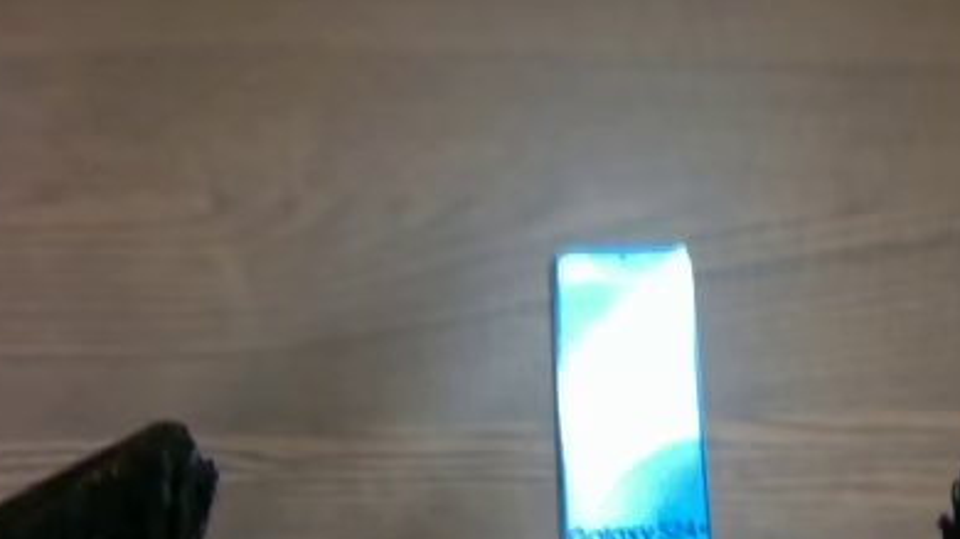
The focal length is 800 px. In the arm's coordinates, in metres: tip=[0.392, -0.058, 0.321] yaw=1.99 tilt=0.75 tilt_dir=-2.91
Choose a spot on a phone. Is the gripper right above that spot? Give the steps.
Phone: pixel (628, 360)
Going straight down, the gripper lands at: (474, 428)
Error right in the image ~ 0.078 m
Error up in the image ~ 0.035 m
Image right, in the arm's axes = (cos(yaw), sin(yaw)) = (cos(1.99), sin(1.99)) = (-0.407, 0.913)
Image up, in the arm's axes = (-sin(yaw), cos(yaw)) = (-0.913, -0.407)
Move = error right * image right + error up * image up = 0.078 * (-0.407, 0.913) + 0.035 * (-0.913, -0.407) = (-0.064, 0.057) m
Goal = tip + move = (0.392, -0.058) + (-0.064, 0.057) = (0.328, -0.001) m
Distance to move = sqrt((-0.064)**2 + 0.057**2) = 0.086 m
Lined up (within 0.02 m)? 0.086 >= 0.02, so no
